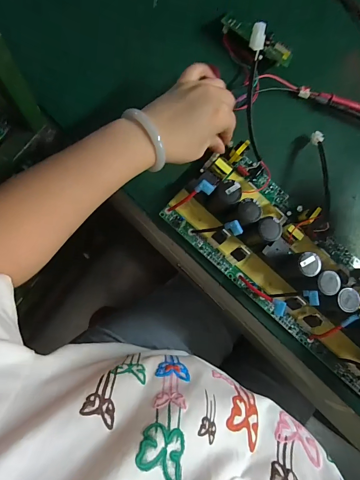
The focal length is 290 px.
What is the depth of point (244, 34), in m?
0.393
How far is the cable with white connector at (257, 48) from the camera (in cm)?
32.7
